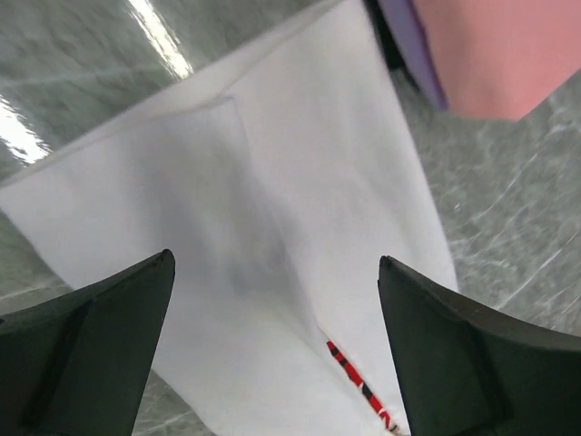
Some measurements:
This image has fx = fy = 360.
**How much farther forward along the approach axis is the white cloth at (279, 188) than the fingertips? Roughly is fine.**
80mm or so.

